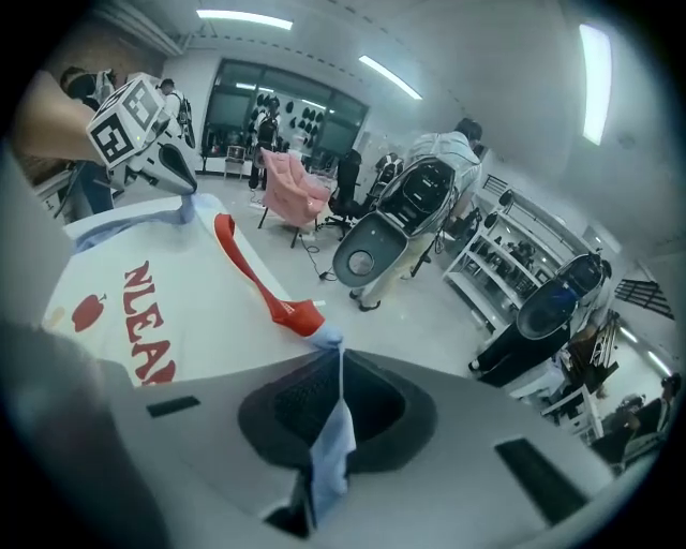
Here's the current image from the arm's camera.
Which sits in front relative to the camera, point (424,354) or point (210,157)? point (424,354)
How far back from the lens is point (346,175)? 5.7 feet
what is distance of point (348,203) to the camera 6.3 feet
